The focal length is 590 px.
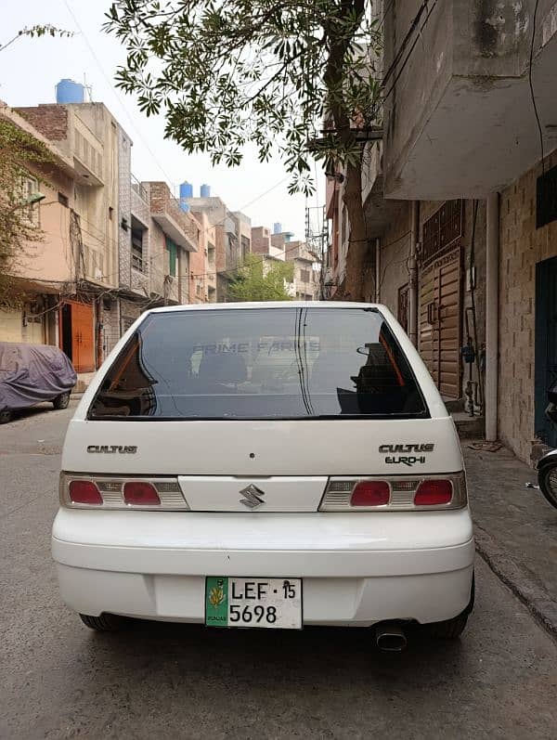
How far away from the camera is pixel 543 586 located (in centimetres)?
326

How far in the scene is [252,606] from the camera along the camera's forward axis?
2.13m

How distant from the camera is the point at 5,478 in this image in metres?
6.61

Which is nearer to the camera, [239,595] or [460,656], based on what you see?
[239,595]

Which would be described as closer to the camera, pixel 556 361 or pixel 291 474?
pixel 291 474

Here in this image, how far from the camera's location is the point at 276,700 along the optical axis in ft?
7.36

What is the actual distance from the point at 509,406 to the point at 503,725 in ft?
17.6

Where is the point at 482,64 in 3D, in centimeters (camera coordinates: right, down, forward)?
(144, -215, 419)

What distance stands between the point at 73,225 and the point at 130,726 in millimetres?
20661

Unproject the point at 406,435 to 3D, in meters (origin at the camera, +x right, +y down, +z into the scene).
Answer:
(0.48, 0.25, 2.23)

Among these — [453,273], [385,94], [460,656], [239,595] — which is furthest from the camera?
[453,273]

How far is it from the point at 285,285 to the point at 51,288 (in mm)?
38115

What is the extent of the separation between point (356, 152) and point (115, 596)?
7139 mm

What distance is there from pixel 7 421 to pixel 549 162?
34.5 ft

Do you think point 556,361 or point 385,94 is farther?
point 385,94

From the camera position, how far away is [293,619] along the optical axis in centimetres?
210

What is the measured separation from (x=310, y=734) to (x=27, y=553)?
2.66 meters

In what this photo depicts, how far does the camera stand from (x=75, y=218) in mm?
20734

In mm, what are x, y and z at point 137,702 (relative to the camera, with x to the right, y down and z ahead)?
(-532, 1256, 2244)

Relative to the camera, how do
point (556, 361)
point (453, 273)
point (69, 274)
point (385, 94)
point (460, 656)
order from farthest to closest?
point (69, 274) → point (453, 273) → point (385, 94) → point (556, 361) → point (460, 656)

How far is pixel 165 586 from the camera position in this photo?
2158 millimetres

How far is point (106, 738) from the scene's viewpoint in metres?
2.04

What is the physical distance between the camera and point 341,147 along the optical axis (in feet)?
26.5
